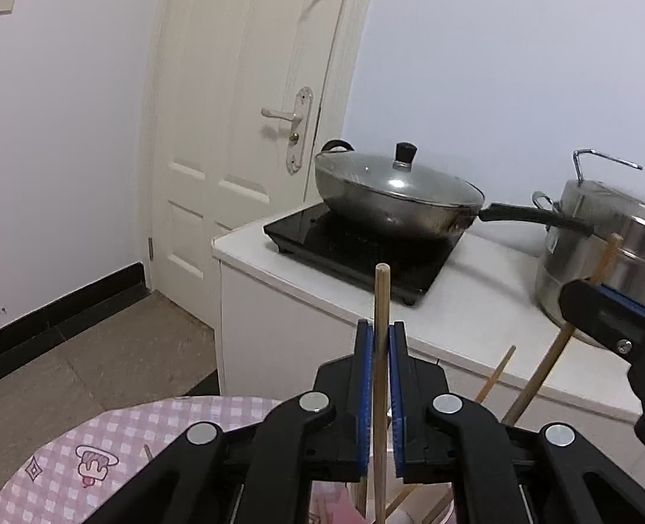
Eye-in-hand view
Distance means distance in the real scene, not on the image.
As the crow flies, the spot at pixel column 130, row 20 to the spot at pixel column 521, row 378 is 166.6 centimetres.
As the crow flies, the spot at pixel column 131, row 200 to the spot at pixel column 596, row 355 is 173.7 centimetres.
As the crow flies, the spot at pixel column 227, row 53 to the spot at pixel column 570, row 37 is 101.6 centimetres.
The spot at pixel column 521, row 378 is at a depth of 39.2 centimetres.
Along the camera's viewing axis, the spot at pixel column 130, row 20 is 106.8 centimetres out.
